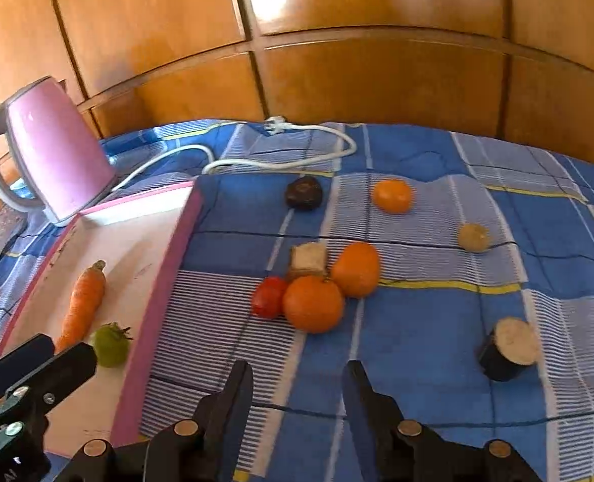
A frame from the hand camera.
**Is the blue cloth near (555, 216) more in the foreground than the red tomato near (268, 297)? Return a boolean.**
False

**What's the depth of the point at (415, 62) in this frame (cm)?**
Close to 37.9 cm.

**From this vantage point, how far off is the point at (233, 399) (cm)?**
It's roughly 8.4 cm from the lens.

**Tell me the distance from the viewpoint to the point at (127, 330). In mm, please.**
217 mm or so.

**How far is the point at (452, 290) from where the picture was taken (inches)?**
About 8.2 in from the camera.

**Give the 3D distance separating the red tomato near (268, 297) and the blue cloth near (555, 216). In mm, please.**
Straight line: 312 mm.

